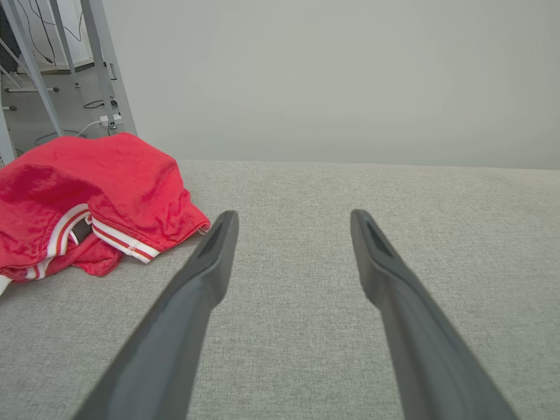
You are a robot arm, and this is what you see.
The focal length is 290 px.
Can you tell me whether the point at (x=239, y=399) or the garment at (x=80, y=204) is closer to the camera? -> The closer one is the point at (x=239, y=399).
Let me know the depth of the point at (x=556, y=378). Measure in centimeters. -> 19.0 cm or so.
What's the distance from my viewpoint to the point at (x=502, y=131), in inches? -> Somewhere near 23.8 in.
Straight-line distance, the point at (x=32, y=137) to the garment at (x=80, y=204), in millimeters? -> My estimate is 1543 mm.
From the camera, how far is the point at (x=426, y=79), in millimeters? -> It's roughly 557 mm from the lens.
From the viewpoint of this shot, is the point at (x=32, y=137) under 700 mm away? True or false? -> False.
